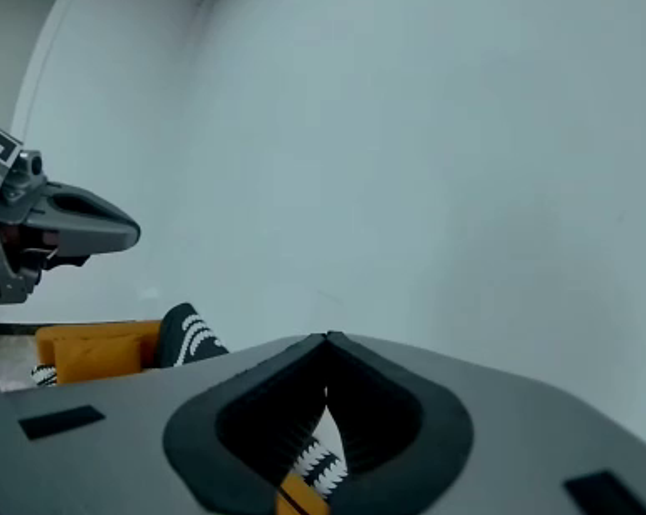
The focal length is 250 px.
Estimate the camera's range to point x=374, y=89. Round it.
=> Somewhere near 0.42 m.
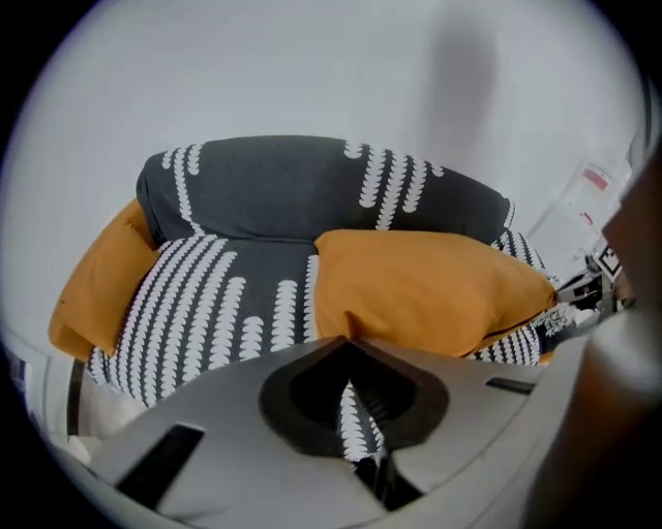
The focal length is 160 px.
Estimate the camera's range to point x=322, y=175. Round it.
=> Somewhere near 0.37 m.
